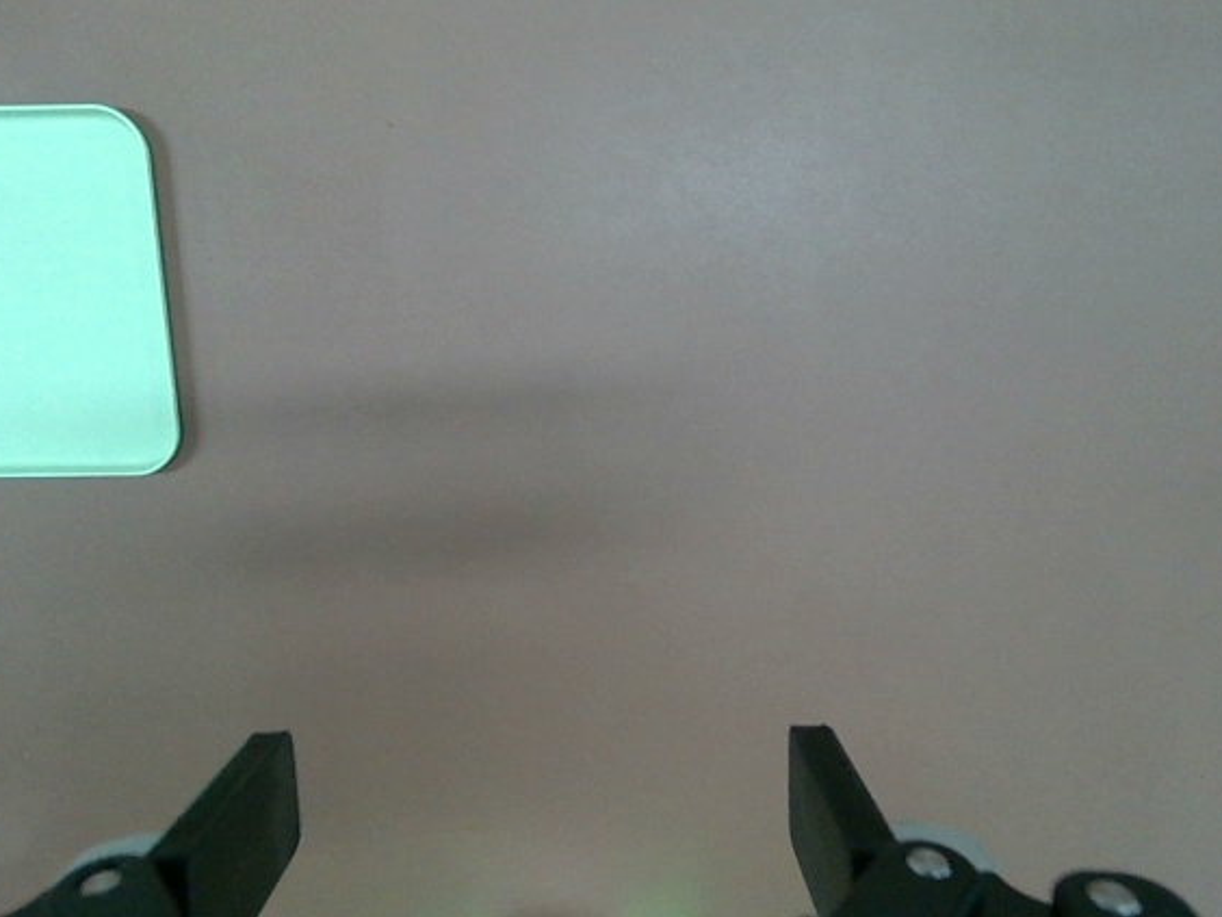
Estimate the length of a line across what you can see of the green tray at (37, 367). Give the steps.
True size: about 27.0 cm
Opposite edges: (40, 107), (40, 475)
Size in the image = 475 - 107 = 368 px
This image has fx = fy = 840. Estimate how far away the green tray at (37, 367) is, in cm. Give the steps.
Distance from the camera = focal length * true size / size in the image = 840 * 27.0 / 368 = 61.6 cm
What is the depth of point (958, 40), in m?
0.561
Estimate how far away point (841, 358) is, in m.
0.609
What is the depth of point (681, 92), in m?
0.573
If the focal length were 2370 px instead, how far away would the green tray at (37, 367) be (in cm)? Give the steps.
Distance from the camera = focal length * true size / size in the image = 2370 * 27.0 / 368 = 173.9 cm
